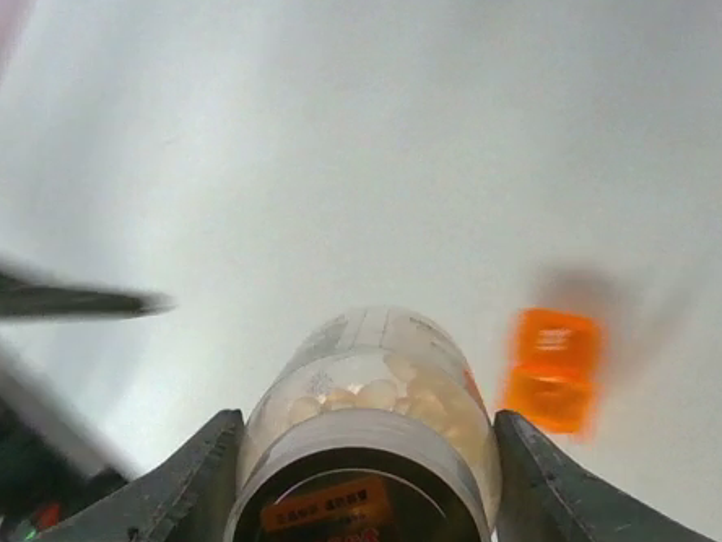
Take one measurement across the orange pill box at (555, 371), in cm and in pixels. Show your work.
Physical span ≈ 4.2 cm
Edge pixels: (512, 364), (597, 378)
Apparent span = √((597 − 512)² + (378 − 364)²) = 86 px
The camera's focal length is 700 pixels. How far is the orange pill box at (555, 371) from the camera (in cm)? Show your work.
Distance = focal length × physical span / apparent span = 700 × 4.2 / 86 = 34.2 cm
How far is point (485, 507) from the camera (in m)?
0.12
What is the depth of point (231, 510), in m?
0.12
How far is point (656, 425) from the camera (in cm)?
34.1
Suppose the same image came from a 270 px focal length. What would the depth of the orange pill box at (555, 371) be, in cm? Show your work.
Distance = focal length × physical span / apparent span = 270 × 4.2 / 86 = 13.2 cm
